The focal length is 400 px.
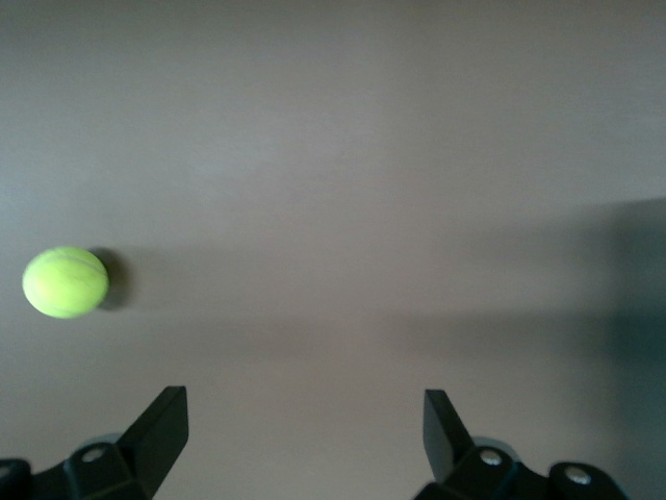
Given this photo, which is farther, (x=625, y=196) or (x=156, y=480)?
(x=625, y=196)

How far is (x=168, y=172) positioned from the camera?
1.237ft

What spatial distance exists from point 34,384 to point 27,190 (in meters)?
0.220

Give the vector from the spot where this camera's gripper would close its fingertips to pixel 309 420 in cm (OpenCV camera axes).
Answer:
(-1.4, 10.2, 22.2)

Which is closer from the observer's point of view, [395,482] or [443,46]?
[443,46]

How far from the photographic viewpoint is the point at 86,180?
397 mm

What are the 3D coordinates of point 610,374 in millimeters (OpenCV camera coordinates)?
(222, 99, 322)

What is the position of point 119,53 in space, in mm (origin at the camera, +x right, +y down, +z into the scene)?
(-200, -183, 369)

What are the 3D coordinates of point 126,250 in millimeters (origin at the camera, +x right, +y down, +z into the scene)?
(-209, -1, 400)

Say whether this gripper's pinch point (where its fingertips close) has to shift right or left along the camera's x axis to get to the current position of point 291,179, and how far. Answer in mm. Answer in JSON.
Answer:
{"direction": "left", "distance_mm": 27}

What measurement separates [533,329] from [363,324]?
0.462 feet

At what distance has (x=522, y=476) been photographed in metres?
0.102

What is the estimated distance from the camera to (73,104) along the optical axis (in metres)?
0.387

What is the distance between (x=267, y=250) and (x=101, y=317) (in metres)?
0.203

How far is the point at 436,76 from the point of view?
314 mm

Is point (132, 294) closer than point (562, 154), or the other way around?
point (562, 154)

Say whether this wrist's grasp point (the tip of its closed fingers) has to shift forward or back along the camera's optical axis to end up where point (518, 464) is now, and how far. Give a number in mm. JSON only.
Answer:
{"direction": "back", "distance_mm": 60}

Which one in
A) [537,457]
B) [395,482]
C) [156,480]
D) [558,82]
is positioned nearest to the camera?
[156,480]

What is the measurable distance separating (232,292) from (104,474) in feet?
0.942

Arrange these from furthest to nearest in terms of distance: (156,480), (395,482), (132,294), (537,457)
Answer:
(132,294) → (395,482) → (537,457) → (156,480)

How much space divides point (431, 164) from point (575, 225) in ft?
0.397

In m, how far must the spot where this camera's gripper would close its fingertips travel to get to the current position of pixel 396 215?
0.206

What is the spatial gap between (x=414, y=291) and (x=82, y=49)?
1.249 ft

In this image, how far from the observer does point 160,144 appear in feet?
1.227

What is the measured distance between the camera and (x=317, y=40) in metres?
0.329

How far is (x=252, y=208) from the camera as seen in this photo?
36.5 cm

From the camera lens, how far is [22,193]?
416mm
